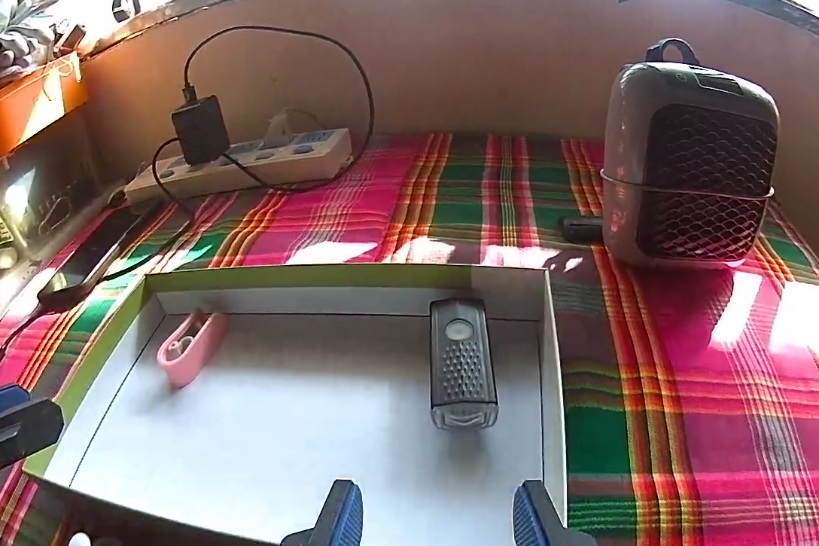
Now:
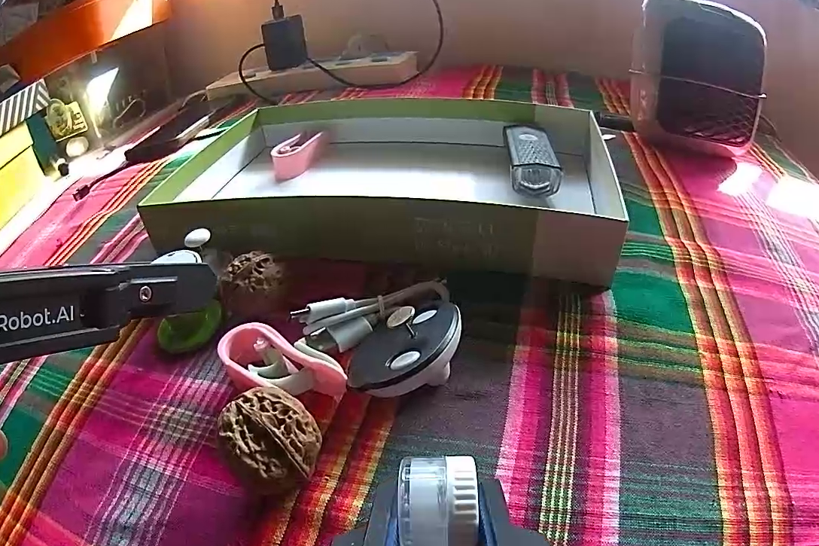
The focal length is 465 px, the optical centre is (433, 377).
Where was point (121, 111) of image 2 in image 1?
[46, 214]
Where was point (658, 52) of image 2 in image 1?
[641, 152]
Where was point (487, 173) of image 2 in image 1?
[408, 380]
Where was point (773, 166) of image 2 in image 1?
[777, 266]
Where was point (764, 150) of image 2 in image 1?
[767, 239]
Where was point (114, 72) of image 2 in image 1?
[31, 174]
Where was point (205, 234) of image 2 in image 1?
[86, 544]
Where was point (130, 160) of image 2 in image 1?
[44, 306]
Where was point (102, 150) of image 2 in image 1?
[29, 267]
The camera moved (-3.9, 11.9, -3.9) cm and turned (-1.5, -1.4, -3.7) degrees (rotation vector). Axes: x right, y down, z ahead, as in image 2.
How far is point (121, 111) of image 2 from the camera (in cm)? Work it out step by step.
Same point in image 1: (46, 214)
Lens distortion: too large to triangulate
Estimated depth: about 45.1 cm
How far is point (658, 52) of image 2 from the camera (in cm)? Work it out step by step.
Same point in image 1: (641, 152)
Lens distortion: too large to triangulate
Estimated depth: about 24.9 cm
